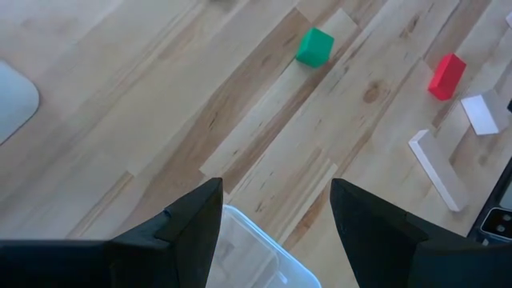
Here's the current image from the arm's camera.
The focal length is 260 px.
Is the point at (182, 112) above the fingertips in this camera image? yes
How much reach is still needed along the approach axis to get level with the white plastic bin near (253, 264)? about 13.7 cm
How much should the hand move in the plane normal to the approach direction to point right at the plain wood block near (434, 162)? right: 23.3 cm / down: 8.6 cm
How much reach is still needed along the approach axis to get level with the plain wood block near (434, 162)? about 22.9 cm
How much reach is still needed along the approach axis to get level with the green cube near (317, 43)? about 22.5 cm
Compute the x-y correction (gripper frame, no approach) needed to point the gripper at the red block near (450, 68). right: 26.4 cm / up: 3.5 cm
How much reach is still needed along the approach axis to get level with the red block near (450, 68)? about 28.6 cm
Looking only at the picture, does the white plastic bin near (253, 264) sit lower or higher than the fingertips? lower
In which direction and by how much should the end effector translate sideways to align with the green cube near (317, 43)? right: 5.8 cm
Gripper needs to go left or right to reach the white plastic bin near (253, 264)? left
